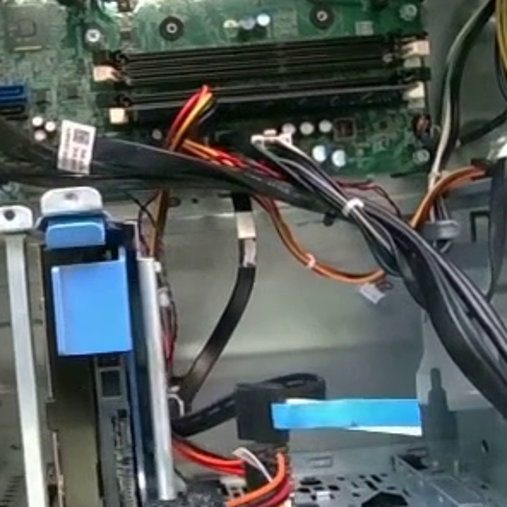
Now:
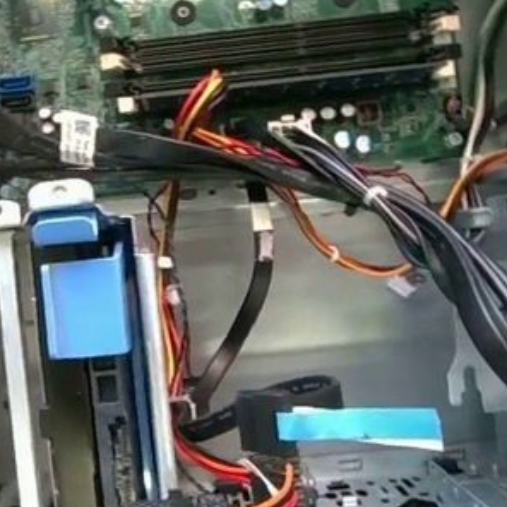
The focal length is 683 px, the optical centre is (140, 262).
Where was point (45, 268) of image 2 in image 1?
[55, 269]
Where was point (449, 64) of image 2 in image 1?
[419, 86]
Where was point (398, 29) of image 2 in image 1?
[372, 52]
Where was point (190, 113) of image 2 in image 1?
[182, 126]
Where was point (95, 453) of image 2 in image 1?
[97, 444]
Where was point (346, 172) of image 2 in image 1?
[326, 184]
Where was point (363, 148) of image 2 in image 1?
[339, 162]
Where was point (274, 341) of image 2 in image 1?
[251, 343]
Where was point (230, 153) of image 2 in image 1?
[217, 164]
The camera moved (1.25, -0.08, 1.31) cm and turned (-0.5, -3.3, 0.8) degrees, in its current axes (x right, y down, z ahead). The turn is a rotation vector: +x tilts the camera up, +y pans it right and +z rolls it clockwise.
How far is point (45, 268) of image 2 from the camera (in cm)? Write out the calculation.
Match in image 1: (55, 269)
Lens distortion: small
Without the rotation = (55, 269) rotated by (0.5, 3.3, -0.8) degrees = (95, 264)
Shift in x = 95 - 45 = 50 px
Pixels from centre = 95 - 140 = -45 px
Depth = (focal length * move right - pixels from centre * move ahead) / shift = (683 * 1.25 - (-45) * 1.31) / 50 = (853.75 - (-58.95)) / 50 = 912.7 / 50 = 18.3 cm
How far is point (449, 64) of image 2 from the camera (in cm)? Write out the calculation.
Match in image 1: (419, 86)
Lens distortion: small
Without the rotation = (419, 86) rotated by (0.5, 3.3, -0.8) degrees = (464, 71)
Shift in x = 464 - 449 = 15 px
Pixels from centre = 464 - 140 = 324 px
Depth = (focal length * move right - pixels from centre * move ahead) / shift = (683 * 1.25 - 324 * 1.31) / 15 = (853.75 - 424.44) / 15 = 429.31 / 15 = 28.6 cm
